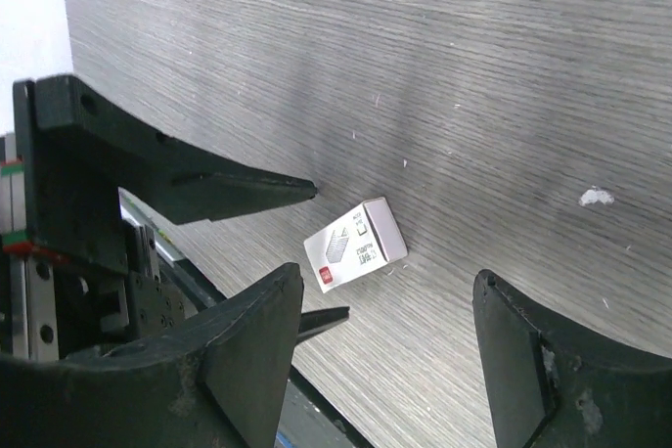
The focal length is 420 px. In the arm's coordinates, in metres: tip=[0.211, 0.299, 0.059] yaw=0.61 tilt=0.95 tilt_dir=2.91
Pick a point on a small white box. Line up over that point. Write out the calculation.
Small white box: at (359, 244)
Where the gripper would land: (461, 249)
Error right in the picture: about -0.046 m
Error up in the picture: about -0.002 m
Picture right, in the arm's axes = (cos(yaw), sin(yaw)) = (cos(0.61), sin(0.61)) = (0.820, 0.573)
Picture up, in the arm's axes = (-sin(yaw), cos(yaw)) = (-0.573, 0.820)
Move = error right * picture right + error up * picture up = -0.046 * (0.820, 0.573) + (-0.002) * (-0.573, 0.820) = (-0.037, -0.028) m
Goal = tip + move = (0.211, 0.299) + (-0.037, -0.028) = (0.174, 0.271) m
Length of the move = sqrt((-0.037)^2 + (-0.028)^2) = 0.046 m
Lined up before moving (within 0.02 m)? 0.046 >= 0.02, so no
